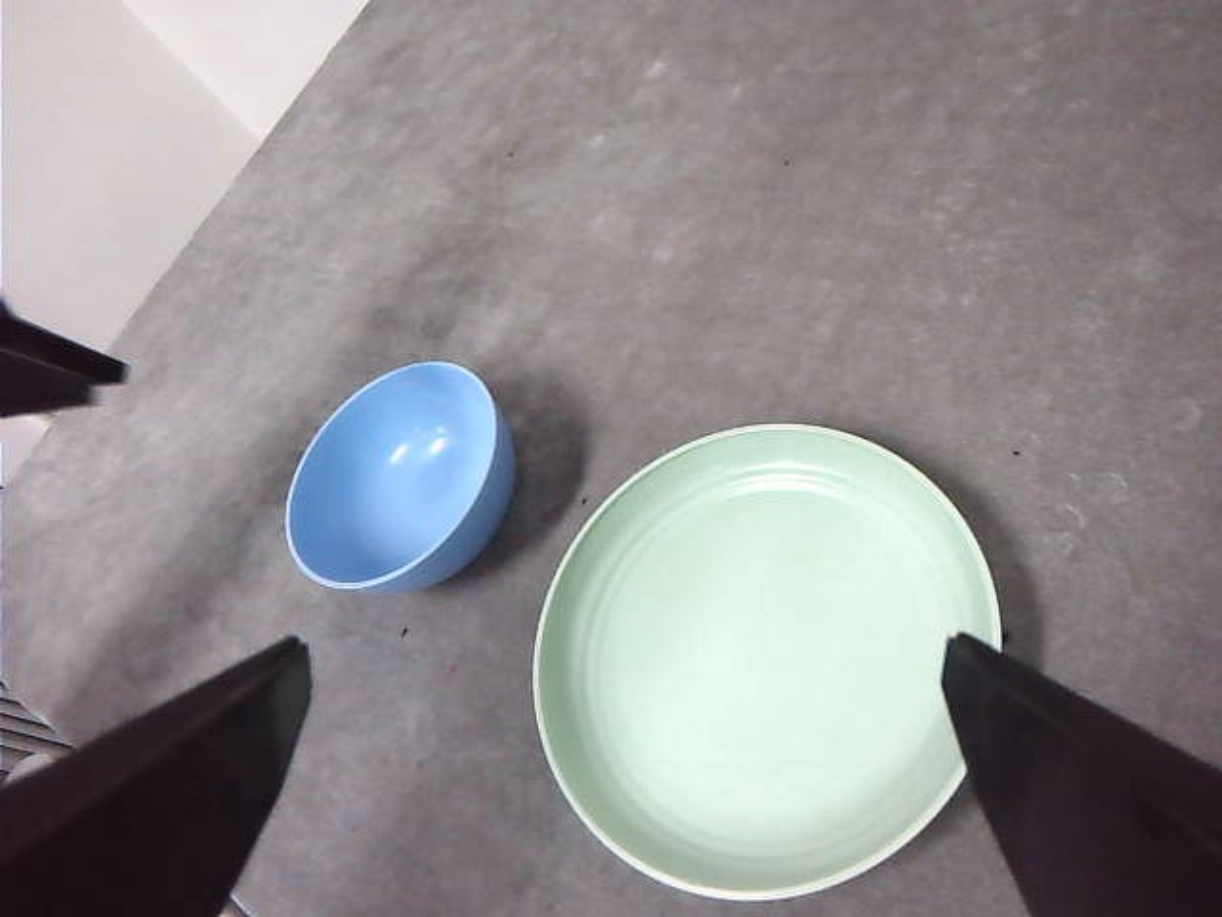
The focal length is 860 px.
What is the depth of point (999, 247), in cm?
42.6
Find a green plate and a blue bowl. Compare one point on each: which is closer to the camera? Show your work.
Green plate: at (753, 610), depth ≈ 38.3 cm
Blue bowl: at (401, 488), depth ≈ 50.8 cm
Comparison: 38.3 < 50.8
Closer: green plate
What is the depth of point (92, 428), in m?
0.715
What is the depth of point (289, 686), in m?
0.117
